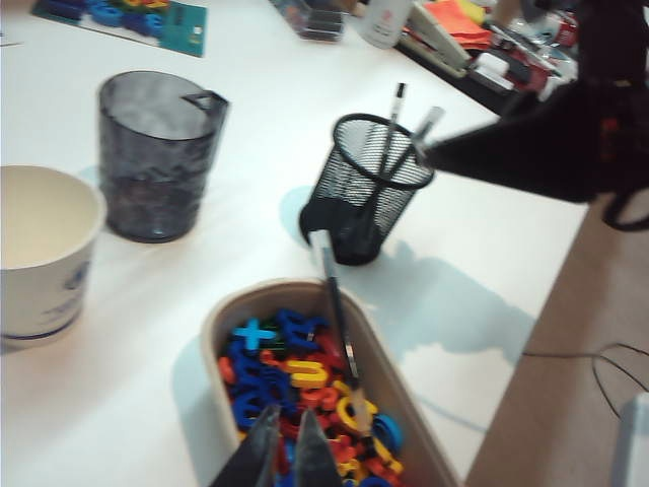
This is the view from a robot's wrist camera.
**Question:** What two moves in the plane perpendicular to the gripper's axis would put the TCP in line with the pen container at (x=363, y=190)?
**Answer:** The in-plane displacement from the gripper axis to the pen container at (x=363, y=190) amounts to 3.0 cm to the right and 5.3 cm down.

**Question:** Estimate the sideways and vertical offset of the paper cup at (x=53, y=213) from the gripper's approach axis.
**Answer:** To center the paper cup at (x=53, y=213) on the tool axis, the gripper moves 15.3 cm to the left and 3.4 cm down.

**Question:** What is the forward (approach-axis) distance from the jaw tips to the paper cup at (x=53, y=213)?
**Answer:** Moving straight along its axis, the tool tip reaches the level of the paper cup at (x=53, y=213) after 17.5 cm.

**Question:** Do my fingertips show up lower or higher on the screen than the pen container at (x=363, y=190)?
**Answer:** The fingertips are lower in the image.

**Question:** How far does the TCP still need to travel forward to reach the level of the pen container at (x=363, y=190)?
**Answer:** Counting only the direction the gripper points, the pen container at (x=363, y=190) is ahead of the jaw tips by 26.0 cm.

